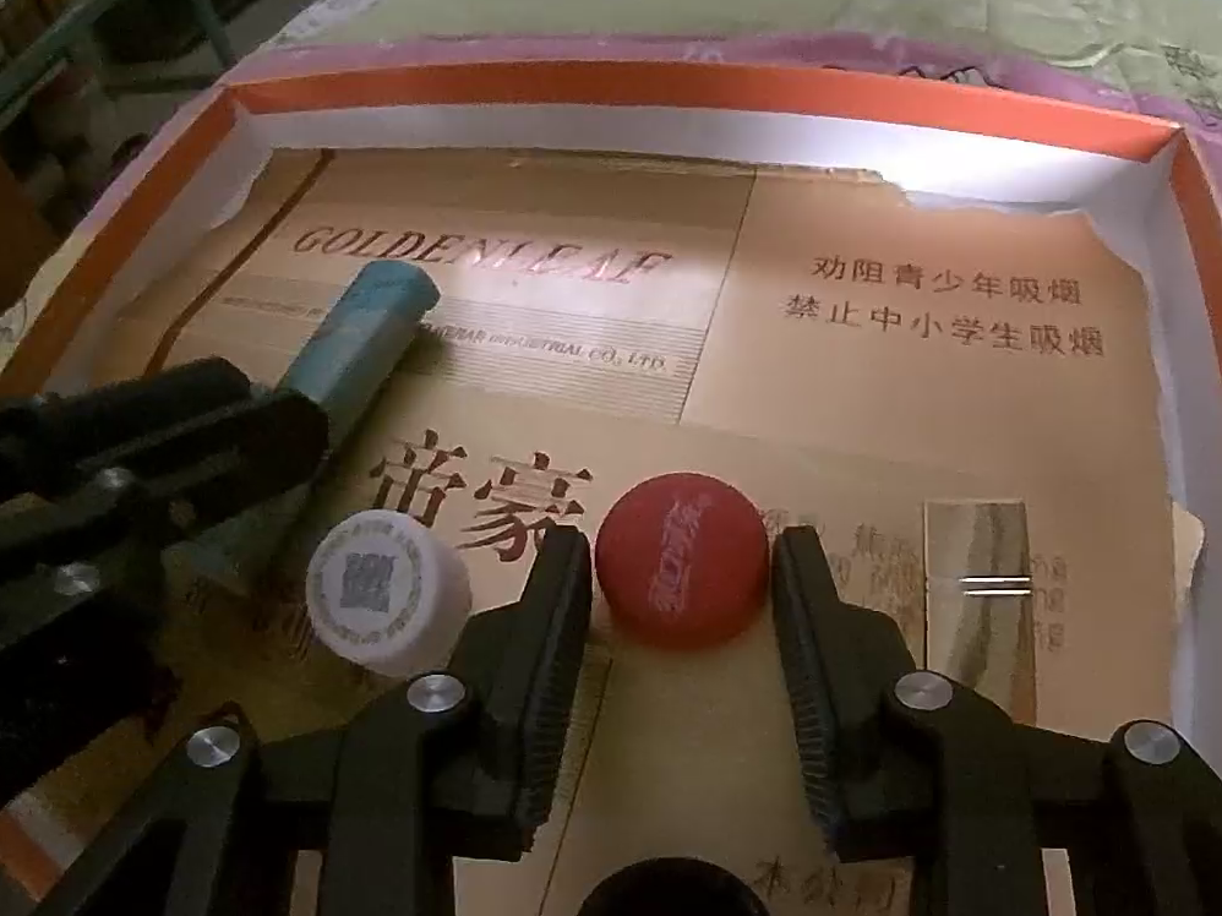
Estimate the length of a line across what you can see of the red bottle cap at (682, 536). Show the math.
True size ≈ 3.0 cm
Edges: (682, 472), (682, 650)
Size in the image = 650 − 472 = 178 px
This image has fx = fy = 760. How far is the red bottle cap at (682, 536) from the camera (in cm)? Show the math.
Depth = focal length × true size / size in the image = 760 × 3.0 / 178 = 12.8 cm
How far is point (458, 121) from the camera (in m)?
0.213
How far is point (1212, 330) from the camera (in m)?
0.131
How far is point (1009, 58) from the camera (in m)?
0.235
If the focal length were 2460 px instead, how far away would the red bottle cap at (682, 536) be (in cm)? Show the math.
Depth = focal length × true size / size in the image = 2460 × 3.0 / 178 = 41.5 cm
